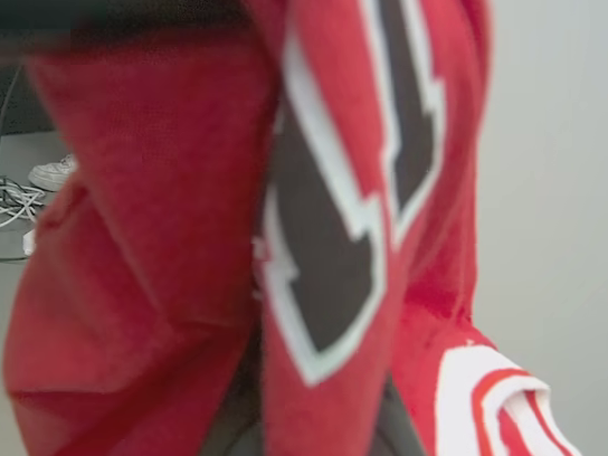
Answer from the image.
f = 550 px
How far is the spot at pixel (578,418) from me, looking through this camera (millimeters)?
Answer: 571 mm
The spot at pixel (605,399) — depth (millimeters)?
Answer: 554 mm
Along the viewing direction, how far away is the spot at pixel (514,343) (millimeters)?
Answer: 594 mm
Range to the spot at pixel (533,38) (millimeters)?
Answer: 535 mm
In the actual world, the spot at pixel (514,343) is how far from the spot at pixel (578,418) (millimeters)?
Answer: 105 mm
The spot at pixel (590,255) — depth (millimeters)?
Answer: 539 mm
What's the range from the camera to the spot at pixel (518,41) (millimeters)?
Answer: 544 mm
